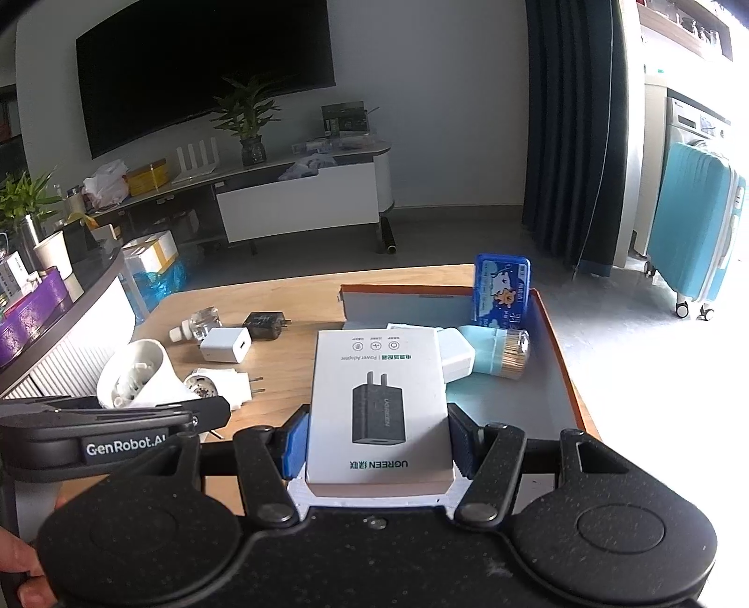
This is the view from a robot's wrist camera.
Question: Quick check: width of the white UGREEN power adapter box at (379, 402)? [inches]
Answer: 1.9 in or so.

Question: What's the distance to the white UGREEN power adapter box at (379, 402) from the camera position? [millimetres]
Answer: The white UGREEN power adapter box at (379, 402) sits about 122 mm away.

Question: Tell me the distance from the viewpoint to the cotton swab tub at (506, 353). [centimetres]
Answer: Somewhere near 29.3 cm.

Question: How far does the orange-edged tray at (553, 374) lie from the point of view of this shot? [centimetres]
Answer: Roughly 27.7 cm from the viewpoint.

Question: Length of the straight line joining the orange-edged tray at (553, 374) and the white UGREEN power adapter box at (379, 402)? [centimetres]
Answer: They're about 21.7 cm apart.

